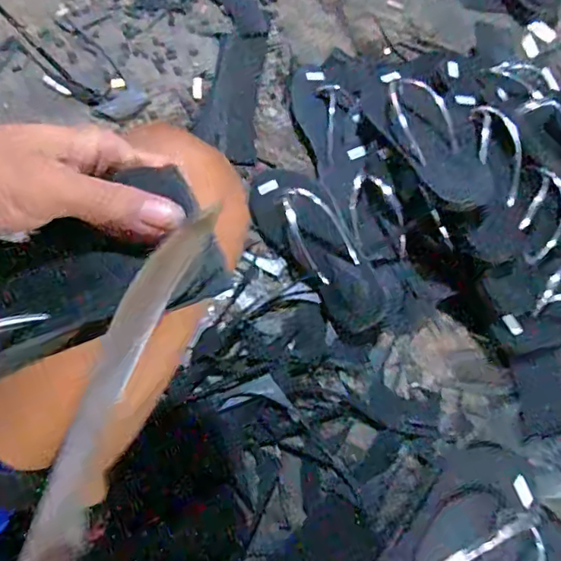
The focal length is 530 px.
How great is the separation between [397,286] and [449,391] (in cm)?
14.2

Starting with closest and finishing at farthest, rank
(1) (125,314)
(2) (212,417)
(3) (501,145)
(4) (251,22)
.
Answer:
(1) (125,314), (2) (212,417), (3) (501,145), (4) (251,22)

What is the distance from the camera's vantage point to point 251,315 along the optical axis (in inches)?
25.24

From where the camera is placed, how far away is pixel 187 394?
58.8 centimetres

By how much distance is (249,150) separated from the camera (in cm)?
74.2

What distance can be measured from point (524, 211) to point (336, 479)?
1.287ft

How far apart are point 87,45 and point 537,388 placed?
0.764 m

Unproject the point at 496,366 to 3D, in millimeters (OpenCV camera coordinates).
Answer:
(263, 104, 647)

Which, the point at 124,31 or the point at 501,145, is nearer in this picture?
the point at 501,145

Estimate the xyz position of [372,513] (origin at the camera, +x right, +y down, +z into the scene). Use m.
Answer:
(0.097, 0.246, 0.566)

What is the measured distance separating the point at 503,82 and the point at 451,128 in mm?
117

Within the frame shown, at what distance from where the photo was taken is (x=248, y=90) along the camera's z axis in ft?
2.575

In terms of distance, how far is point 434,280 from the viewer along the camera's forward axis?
673 mm

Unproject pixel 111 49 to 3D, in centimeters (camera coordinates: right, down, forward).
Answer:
(-24.5, -33.4, 77.1)

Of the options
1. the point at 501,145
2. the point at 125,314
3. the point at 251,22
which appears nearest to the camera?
the point at 125,314

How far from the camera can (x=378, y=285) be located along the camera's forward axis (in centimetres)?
67.2

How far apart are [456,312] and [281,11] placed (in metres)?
0.546

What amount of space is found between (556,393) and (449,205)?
0.257 m

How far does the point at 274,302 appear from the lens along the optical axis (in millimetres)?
651

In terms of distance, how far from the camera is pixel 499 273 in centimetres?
65.9

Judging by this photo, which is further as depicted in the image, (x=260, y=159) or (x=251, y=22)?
(x=251, y=22)

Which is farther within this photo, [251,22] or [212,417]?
[251,22]

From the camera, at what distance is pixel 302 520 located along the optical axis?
558 mm
